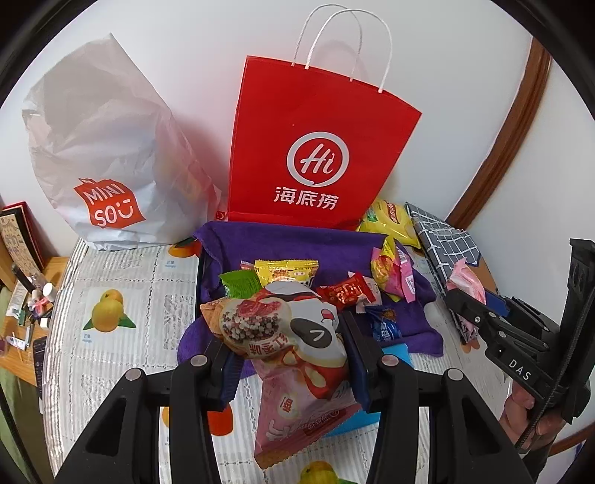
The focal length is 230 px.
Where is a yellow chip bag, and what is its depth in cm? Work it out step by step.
Pixel: (302, 271)
Edge pixels: (256, 273), (315, 273)
Apparent span = 315 − 256 = 59 px
True span ≈ 6.6 cm
Distance from the camera = focal length × true span / apparent span = 230 × 6.6 / 59 = 25.7 cm
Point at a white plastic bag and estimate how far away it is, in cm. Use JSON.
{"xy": [116, 167], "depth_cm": 17.1}
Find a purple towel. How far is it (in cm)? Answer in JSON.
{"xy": [230, 242], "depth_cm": 33.7}
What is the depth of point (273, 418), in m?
0.079
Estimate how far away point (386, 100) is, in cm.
21.2
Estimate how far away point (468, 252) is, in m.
0.498
